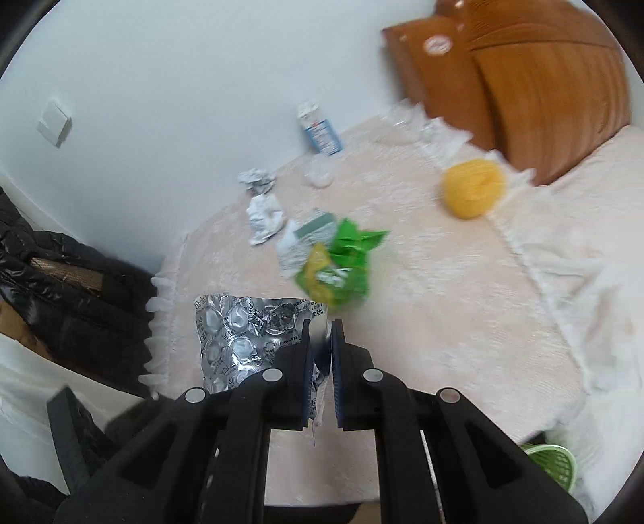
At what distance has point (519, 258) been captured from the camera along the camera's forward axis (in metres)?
0.200

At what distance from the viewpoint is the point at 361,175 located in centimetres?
38.2

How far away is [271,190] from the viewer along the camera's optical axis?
1.573ft

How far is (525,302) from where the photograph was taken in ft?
0.589

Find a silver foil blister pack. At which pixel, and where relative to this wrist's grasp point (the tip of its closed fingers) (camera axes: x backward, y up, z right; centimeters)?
(244, 337), offset (-0.2, -0.4, -4.4)

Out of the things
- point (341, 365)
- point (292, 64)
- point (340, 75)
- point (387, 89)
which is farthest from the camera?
point (387, 89)

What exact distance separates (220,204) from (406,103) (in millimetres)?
474

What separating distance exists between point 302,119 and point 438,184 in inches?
9.95

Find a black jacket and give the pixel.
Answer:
(69,274)

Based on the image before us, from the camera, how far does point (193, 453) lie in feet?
0.149

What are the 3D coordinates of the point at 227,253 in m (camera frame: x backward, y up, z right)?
(-0.443, 0.022, -0.175)

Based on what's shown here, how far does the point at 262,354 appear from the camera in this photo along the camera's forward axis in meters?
0.128

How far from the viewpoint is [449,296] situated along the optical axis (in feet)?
0.746

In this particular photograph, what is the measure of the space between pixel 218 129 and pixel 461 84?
18.71 inches

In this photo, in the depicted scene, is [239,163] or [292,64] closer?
[292,64]

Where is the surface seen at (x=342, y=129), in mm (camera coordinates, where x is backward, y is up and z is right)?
(-475, 291, 46)

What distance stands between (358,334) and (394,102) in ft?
1.568

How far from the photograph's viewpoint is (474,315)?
0.669ft
